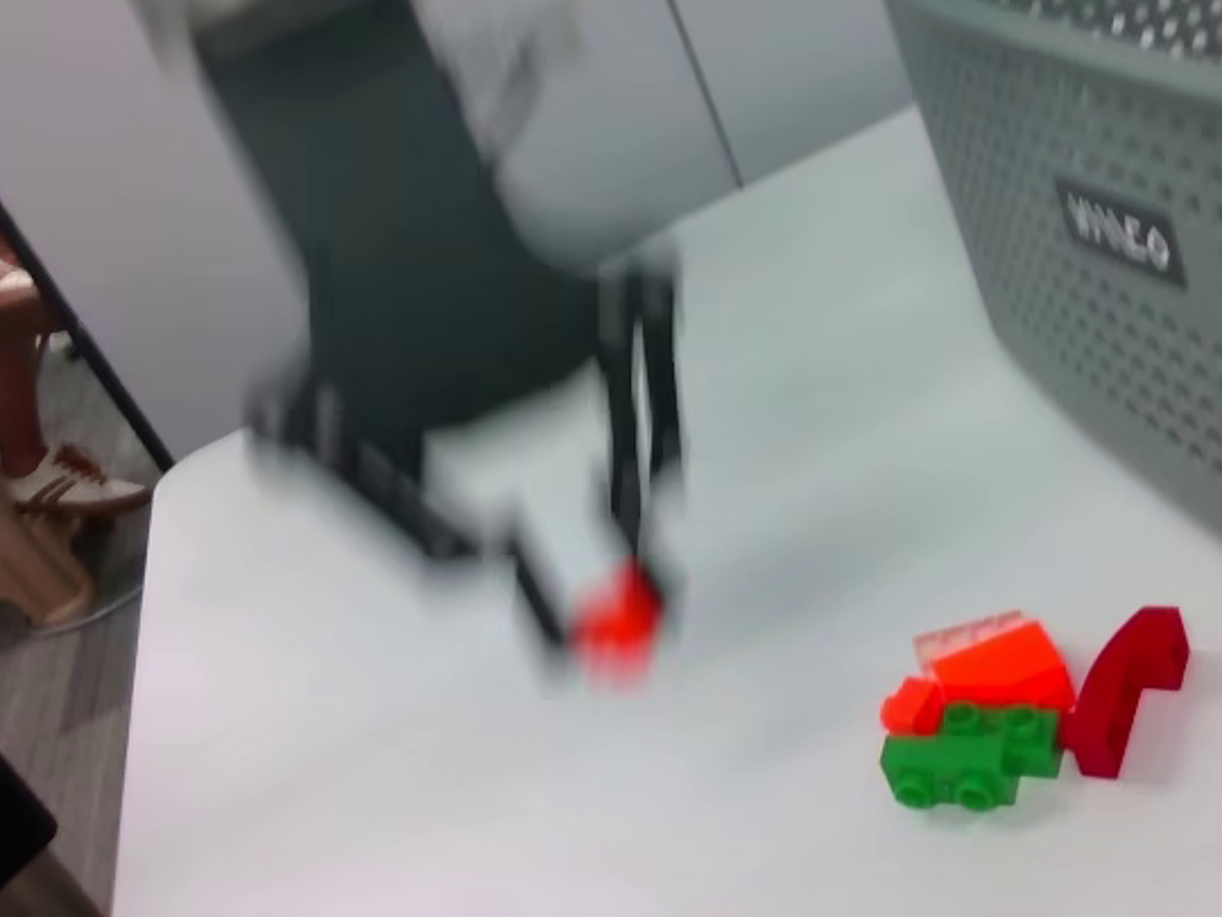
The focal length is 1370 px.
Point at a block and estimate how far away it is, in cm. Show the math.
Location: (913, 712)
Opposite edges: (883, 706), (942, 706)
Apparent size = 942 - 883 = 59 px
Physical size: about 1.6 cm
Depth = focal length * physical size / apparent size = 1370 * 1.6 / 59 = 37.2 cm
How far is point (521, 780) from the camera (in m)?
0.424
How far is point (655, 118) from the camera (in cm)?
82.3
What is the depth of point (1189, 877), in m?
0.316
